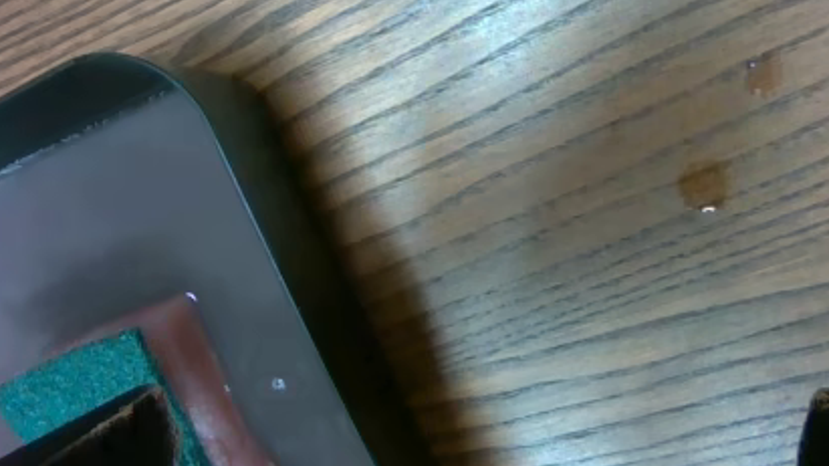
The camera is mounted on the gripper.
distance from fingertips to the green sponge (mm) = 159
